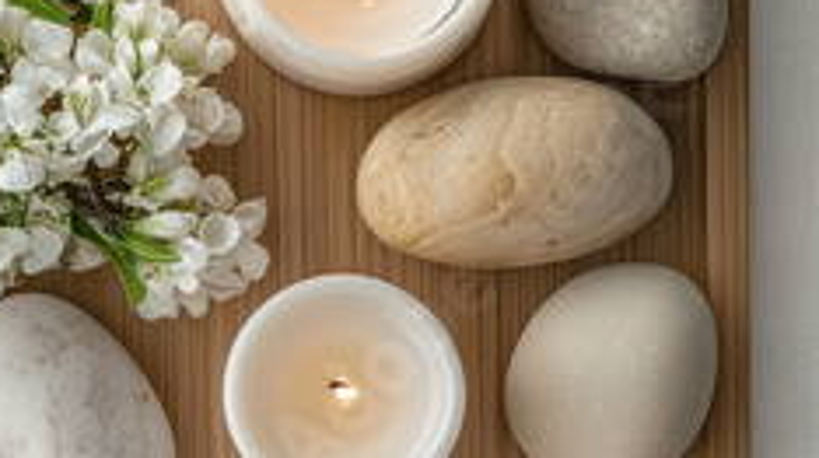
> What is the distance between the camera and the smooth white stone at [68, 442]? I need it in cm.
About 68.8 cm from the camera.
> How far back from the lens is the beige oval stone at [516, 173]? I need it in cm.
About 66.8 cm.
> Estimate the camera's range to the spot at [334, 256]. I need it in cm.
Depth: 70.2 cm.
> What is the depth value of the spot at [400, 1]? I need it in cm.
Its depth is about 68.5 cm.
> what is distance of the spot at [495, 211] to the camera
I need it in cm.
I'd say 67.1 cm.
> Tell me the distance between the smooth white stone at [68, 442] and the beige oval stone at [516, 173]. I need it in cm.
~13.5 cm
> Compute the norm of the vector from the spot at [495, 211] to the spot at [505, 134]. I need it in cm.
My estimate is 2.0 cm.
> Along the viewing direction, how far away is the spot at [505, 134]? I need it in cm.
Somewhere near 66.9 cm.
